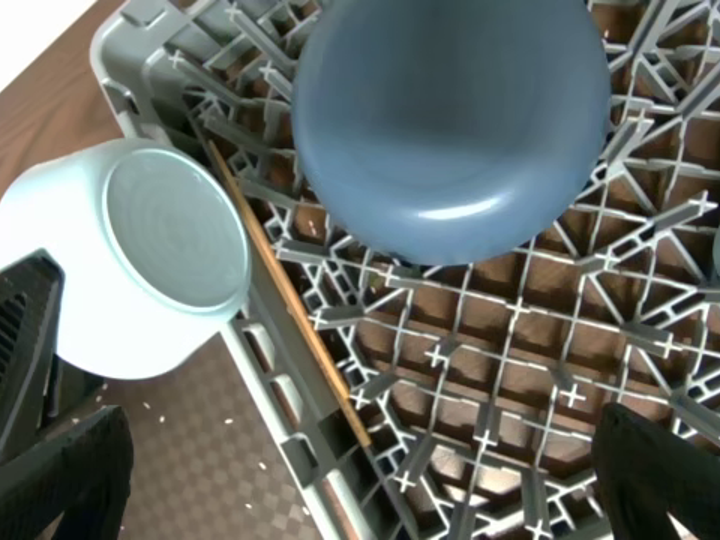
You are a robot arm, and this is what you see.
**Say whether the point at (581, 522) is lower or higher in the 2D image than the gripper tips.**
Lower.

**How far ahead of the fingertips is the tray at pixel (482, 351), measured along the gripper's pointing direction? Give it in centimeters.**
Approx. 21 cm.

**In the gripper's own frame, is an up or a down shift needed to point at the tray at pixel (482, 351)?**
Down.

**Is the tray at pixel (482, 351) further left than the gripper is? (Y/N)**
N

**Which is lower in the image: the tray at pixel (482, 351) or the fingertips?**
The fingertips.

